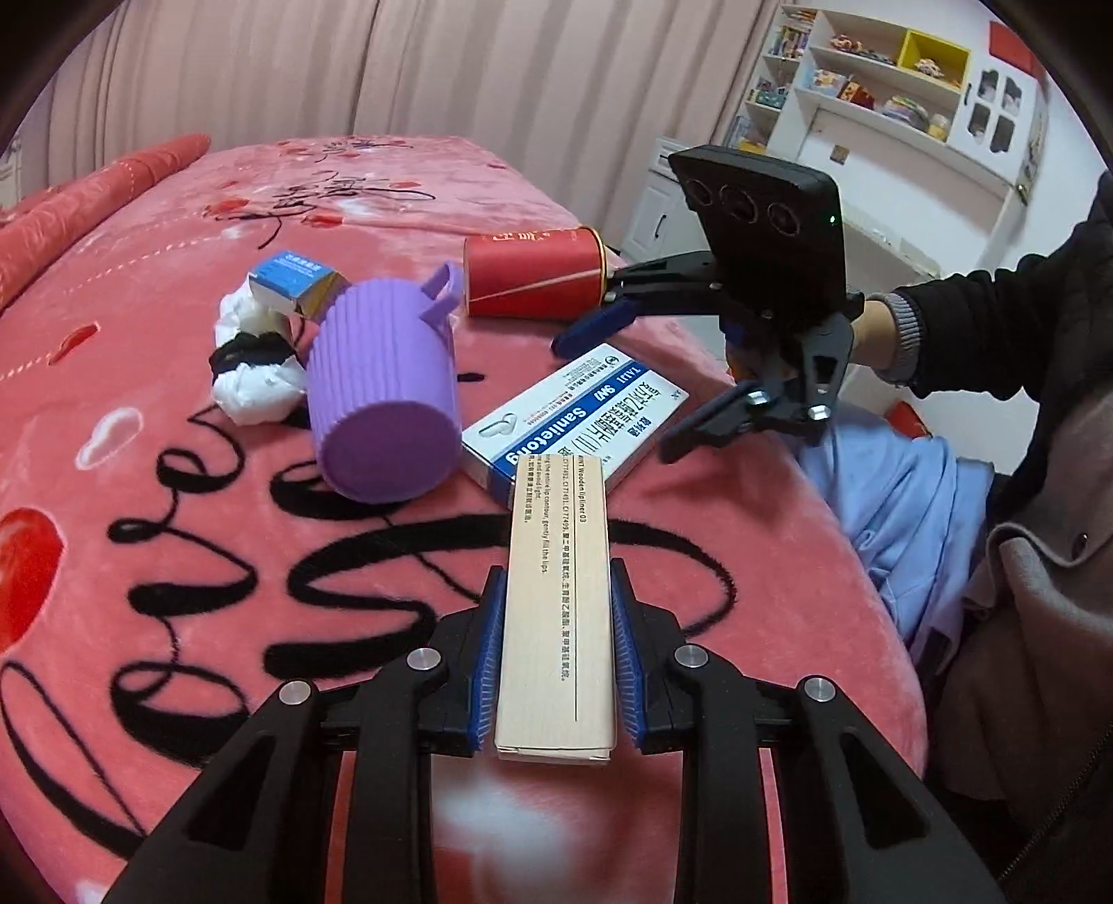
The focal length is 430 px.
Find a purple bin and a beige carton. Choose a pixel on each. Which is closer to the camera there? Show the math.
Purple bin: pixel (383, 390), depth ~ 12.7 cm
Beige carton: pixel (557, 612), depth ~ 10.0 cm
Comparison: 10.0 < 12.7
Answer: beige carton
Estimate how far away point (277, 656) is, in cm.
10.6
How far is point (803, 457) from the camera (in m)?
0.323
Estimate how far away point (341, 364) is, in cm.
13.2
